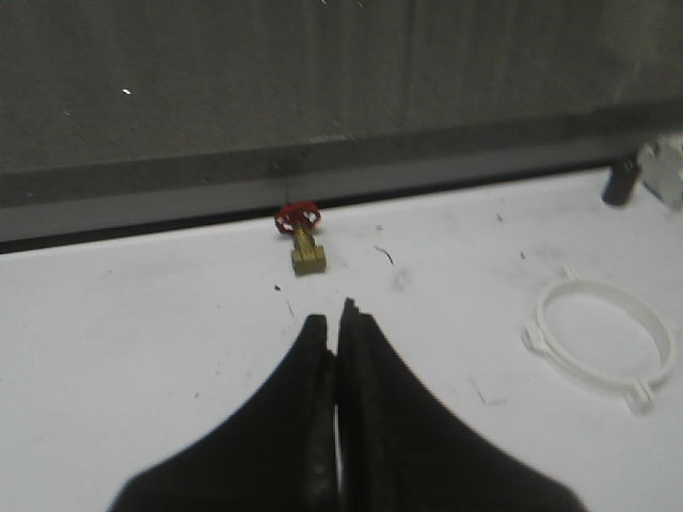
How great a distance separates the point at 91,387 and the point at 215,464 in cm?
43.2

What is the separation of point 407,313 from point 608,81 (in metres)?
0.382

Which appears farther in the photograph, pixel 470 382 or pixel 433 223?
pixel 433 223

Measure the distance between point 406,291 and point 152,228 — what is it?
0.294 meters

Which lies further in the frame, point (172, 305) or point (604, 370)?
point (172, 305)

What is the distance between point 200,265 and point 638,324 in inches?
17.34

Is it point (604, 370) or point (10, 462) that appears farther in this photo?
point (604, 370)

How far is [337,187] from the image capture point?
0.625 metres

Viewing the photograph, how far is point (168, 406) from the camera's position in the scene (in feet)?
1.400

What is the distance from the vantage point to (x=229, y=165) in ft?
1.849

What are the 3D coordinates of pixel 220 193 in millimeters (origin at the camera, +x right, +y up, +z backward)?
(-137, 43, -588)

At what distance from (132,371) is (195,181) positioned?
0.210 meters

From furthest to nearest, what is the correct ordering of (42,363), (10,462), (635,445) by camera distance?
(42,363)
(635,445)
(10,462)

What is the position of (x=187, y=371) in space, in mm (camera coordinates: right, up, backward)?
(-134, -120, -453)

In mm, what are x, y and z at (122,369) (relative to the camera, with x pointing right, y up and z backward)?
(-189, -118, -452)

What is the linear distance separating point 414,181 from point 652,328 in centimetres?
29.6

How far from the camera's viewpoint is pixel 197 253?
56.7 cm

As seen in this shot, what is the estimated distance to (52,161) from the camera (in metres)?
0.520

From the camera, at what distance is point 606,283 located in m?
0.533

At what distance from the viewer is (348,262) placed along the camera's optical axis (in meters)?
0.562

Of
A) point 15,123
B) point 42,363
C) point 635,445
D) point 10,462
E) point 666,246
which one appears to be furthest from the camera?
point 666,246

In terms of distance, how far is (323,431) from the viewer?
0.077 m

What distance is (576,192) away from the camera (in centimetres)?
67.0
